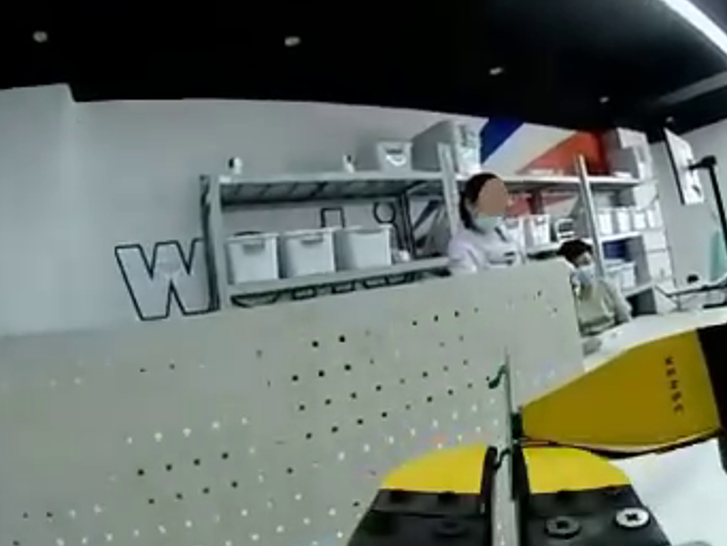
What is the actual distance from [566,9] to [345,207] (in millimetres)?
2109

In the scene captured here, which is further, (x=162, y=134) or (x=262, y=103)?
(x=262, y=103)

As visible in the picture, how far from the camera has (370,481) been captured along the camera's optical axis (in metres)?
0.390

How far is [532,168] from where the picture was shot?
4175 millimetres

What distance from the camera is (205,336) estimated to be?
1.139ft

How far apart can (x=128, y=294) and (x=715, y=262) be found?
3.218 metres

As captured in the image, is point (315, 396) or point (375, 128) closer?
point (315, 396)

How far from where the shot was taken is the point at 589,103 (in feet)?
12.920

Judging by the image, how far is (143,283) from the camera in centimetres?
251.8

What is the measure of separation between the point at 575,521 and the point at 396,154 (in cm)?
293.3

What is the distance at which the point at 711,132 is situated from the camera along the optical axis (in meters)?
4.348

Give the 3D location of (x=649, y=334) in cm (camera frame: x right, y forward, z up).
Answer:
(108.7, 148.4, -26.6)

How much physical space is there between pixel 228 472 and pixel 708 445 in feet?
2.310

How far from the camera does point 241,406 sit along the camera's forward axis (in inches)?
13.88

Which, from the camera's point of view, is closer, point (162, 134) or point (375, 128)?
point (162, 134)

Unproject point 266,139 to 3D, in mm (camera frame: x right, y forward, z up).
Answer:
(-700, 2969, 883)

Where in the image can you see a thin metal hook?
(509,421)

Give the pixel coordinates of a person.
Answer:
[494, 219]

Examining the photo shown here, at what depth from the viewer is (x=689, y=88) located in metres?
3.706
